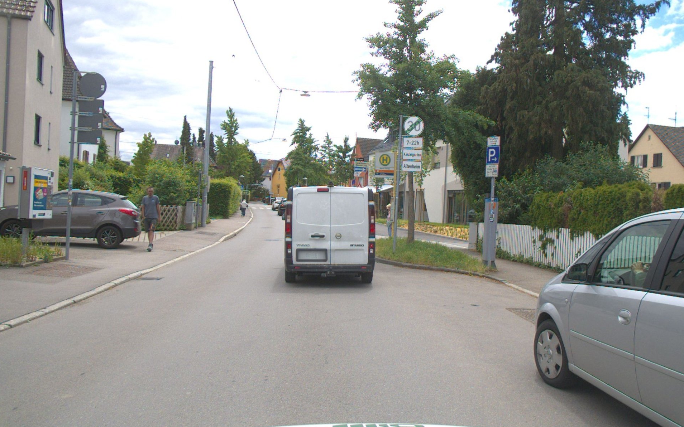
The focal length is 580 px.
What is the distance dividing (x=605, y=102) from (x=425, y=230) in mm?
20623

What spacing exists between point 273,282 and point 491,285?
461cm

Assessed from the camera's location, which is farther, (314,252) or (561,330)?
(314,252)

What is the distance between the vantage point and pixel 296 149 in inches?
3138

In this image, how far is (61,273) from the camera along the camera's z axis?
458 inches

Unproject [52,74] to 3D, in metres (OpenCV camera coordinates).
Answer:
(-14.91, -6.83, 29.94)

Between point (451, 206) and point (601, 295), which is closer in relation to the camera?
point (601, 295)

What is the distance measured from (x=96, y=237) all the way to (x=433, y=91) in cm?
1117

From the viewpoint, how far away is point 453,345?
6.72m

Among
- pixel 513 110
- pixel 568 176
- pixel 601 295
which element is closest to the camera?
pixel 601 295

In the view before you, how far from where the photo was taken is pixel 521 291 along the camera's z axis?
38.0 feet

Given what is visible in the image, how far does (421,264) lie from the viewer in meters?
15.3

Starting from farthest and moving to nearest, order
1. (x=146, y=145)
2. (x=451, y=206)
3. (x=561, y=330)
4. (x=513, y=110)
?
(x=451, y=206)
(x=146, y=145)
(x=513, y=110)
(x=561, y=330)

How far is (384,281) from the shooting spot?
12.4m

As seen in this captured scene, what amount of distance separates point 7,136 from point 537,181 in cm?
2093

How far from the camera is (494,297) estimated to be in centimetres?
1048

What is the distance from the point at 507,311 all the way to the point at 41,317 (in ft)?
22.1

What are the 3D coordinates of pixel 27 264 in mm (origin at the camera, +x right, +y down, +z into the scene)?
(-6487, 997, 12004)

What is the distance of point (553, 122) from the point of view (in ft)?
71.3

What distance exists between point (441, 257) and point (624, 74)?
10479 millimetres

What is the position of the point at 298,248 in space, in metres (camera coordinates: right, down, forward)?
(-0.83, 0.64, 11.09)

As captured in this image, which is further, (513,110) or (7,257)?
(513,110)

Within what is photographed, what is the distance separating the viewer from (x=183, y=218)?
27463 mm
